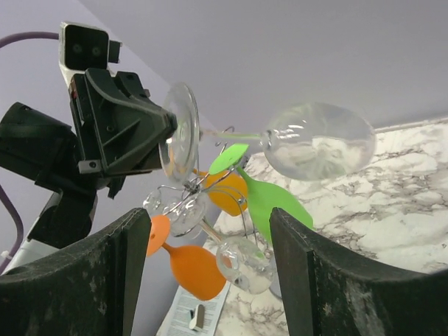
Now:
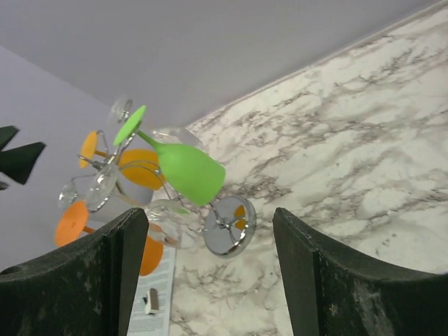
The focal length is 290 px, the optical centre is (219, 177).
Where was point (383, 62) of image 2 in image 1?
out of view
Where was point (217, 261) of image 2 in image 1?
[274, 303]
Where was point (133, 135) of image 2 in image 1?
[231, 170]
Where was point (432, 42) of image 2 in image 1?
out of view
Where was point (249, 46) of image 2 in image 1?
[363, 87]
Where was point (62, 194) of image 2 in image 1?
[147, 200]
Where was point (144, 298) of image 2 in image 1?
[192, 311]
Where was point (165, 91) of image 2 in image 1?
[260, 113]
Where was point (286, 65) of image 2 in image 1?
[400, 115]
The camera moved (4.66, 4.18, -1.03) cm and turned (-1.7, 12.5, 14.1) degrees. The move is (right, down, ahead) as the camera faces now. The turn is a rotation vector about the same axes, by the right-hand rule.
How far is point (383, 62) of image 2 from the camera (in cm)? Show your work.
In image 1: out of view, so can't triangulate
Depth by eye ~ 57.2 cm
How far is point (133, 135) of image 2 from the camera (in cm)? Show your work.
In image 1: (231, 170)
Lens distortion: small
Corrected for the turn = (231, 170) rotated by (1.7, -12.5, -14.1) degrees = (165, 166)
Shift in x = 165 - 133 = 32 px
Pixels from centre = 165 - 219 = -54 px
Depth = (focal length * move right - pixels from centre * move ahead) / shift = (290 * 4.66 - (-54) * (-1.03)) / 32 = (1351.4 - 55.62) / 32 = 1295.78 / 32 = 40.5 cm
